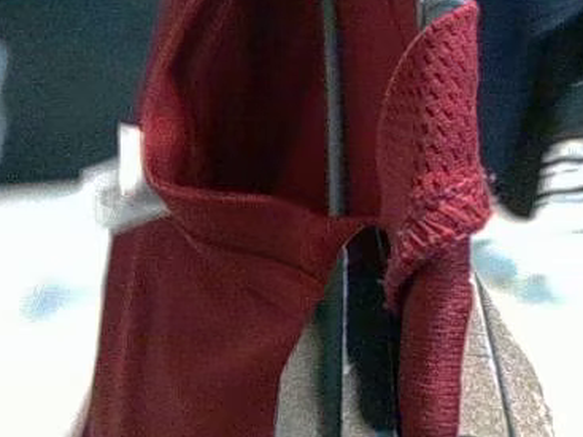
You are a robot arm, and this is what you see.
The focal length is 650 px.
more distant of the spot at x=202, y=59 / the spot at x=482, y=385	The spot at x=202, y=59.
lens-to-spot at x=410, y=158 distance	6.7 cm.
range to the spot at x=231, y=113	16.1 cm.
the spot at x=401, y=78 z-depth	6.8 cm.
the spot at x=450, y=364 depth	6.6 cm.
